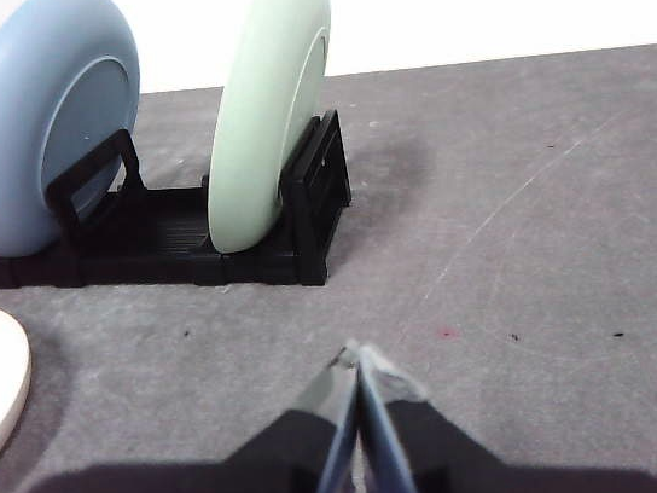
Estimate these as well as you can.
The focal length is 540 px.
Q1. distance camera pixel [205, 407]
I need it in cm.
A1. Approximately 28.8 cm

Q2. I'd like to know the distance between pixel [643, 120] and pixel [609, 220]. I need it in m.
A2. Approximately 0.182 m

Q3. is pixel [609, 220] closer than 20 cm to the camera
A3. No

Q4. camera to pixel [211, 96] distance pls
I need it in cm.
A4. Approximately 75.7 cm

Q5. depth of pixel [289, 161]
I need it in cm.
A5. Approximately 33.6 cm

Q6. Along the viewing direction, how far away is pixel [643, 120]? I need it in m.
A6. Approximately 0.488 m

